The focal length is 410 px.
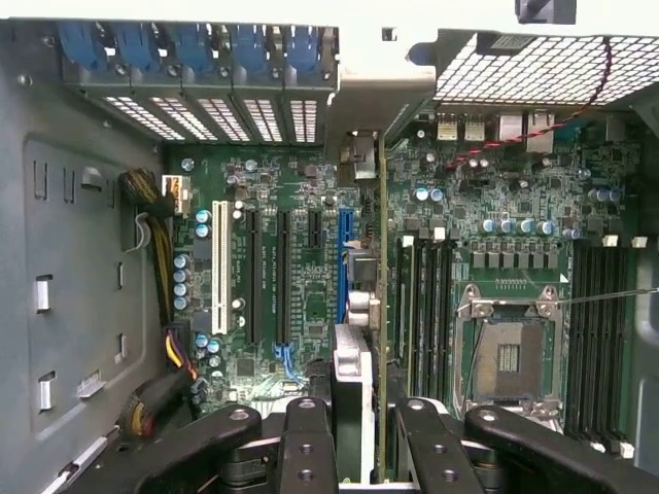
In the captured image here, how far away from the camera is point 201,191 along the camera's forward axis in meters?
0.270

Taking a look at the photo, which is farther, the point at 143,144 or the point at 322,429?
the point at 143,144

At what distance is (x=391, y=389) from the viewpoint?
0.406ft

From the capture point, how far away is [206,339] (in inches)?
10.51

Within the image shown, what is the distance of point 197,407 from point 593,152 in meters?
0.325

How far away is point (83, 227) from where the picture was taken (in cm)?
18.0

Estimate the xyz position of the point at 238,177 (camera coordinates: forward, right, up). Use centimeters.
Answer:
(27.1, -6.0, 5.0)

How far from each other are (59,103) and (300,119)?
0.105 metres

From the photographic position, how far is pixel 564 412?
0.937 ft

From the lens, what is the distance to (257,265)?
0.270 m

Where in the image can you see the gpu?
(380, 310)

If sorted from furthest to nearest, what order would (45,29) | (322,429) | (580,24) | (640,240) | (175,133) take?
(640,240), (175,133), (45,29), (580,24), (322,429)

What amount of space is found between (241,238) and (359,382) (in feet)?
0.567

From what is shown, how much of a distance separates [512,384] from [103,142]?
0.291 meters

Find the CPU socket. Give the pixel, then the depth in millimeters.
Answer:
(510, 355), 282 millimeters

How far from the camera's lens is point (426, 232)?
0.847ft

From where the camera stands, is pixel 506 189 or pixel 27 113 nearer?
pixel 27 113

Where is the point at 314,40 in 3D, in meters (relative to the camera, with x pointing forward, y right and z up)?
(0.149, -0.005, 0.078)

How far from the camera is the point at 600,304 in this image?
0.281 meters
